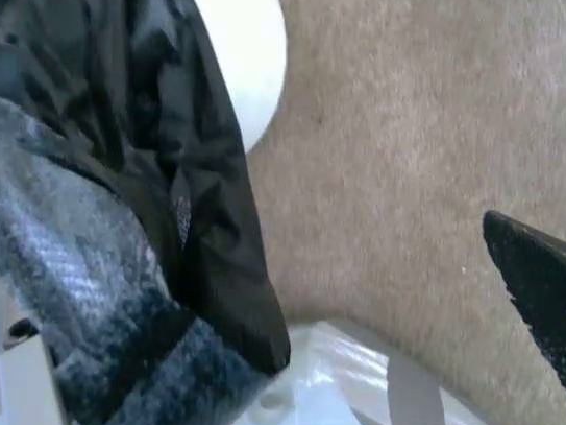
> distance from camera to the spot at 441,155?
14.0 in.
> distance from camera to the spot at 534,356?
13.4 in.
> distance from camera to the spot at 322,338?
12.0 in.
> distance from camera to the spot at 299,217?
16.0 in.
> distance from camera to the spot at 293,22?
15.6 in.
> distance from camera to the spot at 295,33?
15.6 in.
